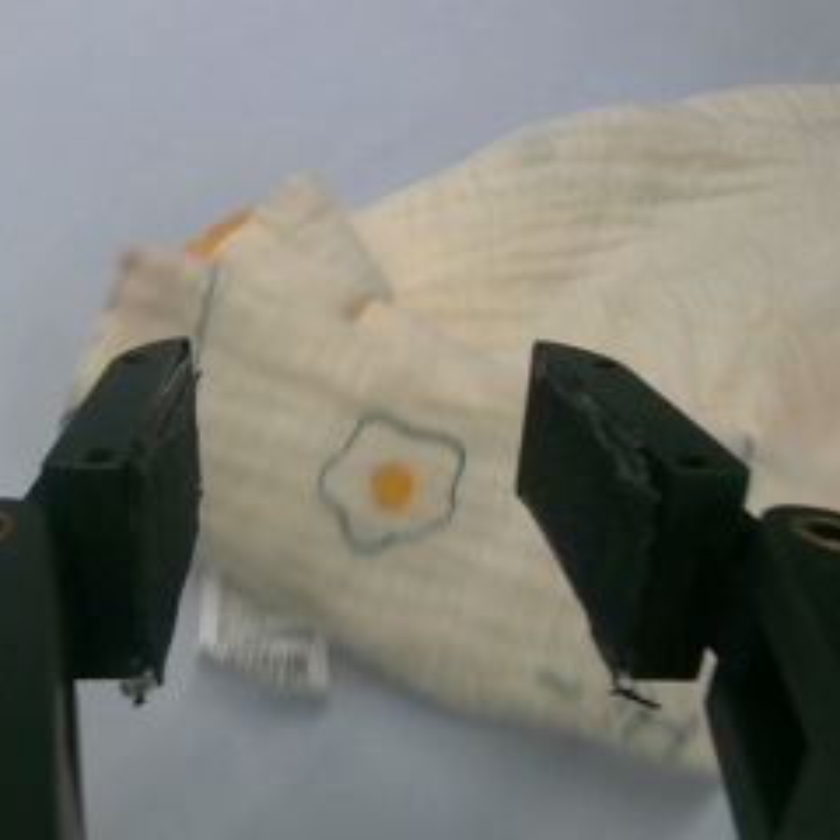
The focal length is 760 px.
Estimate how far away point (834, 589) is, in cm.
6.4
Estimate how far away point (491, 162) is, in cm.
24.0
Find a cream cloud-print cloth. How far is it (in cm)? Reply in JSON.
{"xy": [778, 239], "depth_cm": 23.0}
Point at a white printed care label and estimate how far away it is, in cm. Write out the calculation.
Position in the image: (257, 638)
Opposite edges: (203, 608), (328, 679)
Size in the image = sqrt((328 - 203)^2 + (679 - 608)^2) = 144 px
Actual size ≈ 3.3 cm
Distance from the camera = focal length * actual size / size in the image = 760 * 3.3 / 144 = 17.4 cm
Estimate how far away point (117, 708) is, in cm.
16.8
